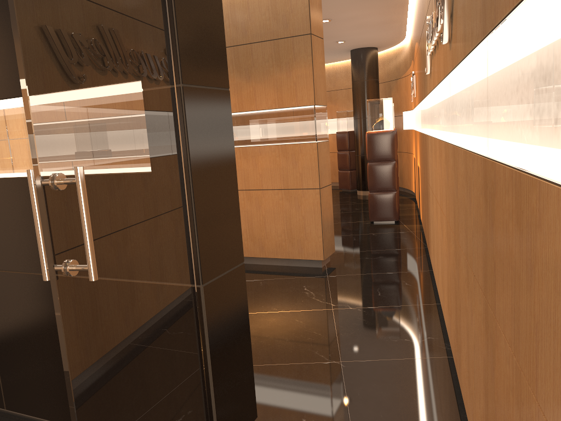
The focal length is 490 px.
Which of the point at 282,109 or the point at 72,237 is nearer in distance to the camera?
the point at 72,237

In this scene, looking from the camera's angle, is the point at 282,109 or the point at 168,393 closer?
the point at 168,393

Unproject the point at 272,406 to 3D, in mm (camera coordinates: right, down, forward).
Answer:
(-47, 1153, 2860)

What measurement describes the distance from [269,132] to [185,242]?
3.65 meters

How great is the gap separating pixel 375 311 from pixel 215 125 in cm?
257

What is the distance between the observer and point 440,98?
350 cm

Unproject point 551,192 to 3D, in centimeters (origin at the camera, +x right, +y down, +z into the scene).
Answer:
(54, -4, 96)

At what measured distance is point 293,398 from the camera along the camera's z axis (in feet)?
9.62

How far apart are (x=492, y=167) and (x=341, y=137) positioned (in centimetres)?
1077

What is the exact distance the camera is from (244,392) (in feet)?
8.31

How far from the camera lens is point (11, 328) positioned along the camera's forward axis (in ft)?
9.10

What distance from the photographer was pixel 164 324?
1.88 meters

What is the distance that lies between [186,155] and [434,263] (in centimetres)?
322

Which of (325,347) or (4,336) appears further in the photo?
(325,347)

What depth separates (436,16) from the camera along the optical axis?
298 cm

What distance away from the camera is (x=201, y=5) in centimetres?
216

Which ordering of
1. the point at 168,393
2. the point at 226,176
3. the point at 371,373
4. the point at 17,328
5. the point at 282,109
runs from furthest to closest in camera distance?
the point at 282,109, the point at 371,373, the point at 17,328, the point at 226,176, the point at 168,393

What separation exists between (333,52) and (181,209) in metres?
9.93

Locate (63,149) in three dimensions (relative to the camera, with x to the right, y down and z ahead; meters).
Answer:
(-0.60, -0.17, 1.35)

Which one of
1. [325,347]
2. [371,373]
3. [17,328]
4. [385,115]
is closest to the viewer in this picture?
[17,328]

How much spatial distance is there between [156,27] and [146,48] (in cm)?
14

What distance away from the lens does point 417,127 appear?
8.10 meters

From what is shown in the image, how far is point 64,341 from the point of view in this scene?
1.33m
